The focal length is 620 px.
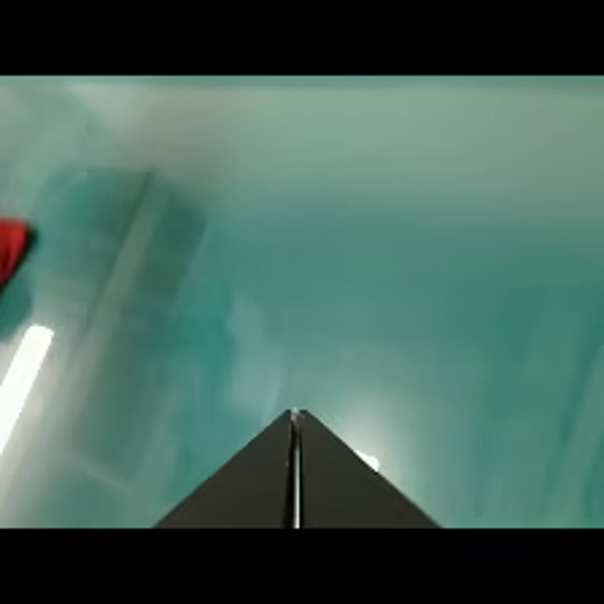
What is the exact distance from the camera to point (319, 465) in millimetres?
136

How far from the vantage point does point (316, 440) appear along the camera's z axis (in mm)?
147

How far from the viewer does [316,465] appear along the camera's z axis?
13.7cm

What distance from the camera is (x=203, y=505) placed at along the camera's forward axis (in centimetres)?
11.1

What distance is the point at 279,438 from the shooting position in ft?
0.483

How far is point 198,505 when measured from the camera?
0.363ft

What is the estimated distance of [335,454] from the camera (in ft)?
0.453

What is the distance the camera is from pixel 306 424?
0.527 ft
